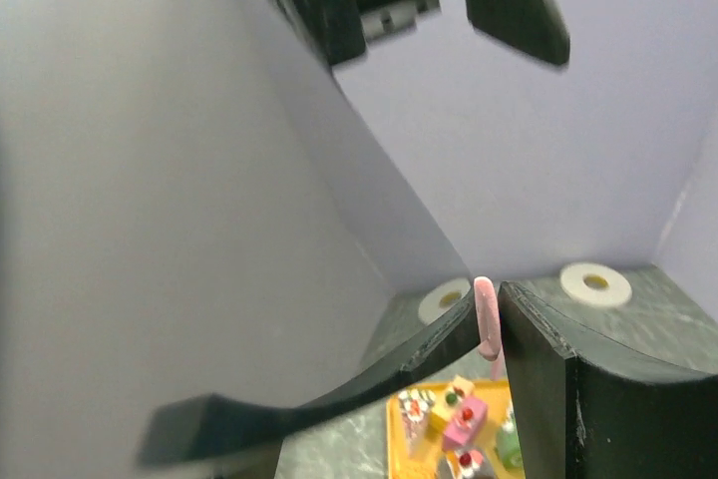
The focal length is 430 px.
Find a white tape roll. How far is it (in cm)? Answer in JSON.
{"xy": [594, 284], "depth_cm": 77.7}
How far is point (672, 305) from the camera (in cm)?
73.6
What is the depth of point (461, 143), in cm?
66.2
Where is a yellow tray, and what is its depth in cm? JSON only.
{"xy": [494, 394], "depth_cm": 57.1}
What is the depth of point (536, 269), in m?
0.82
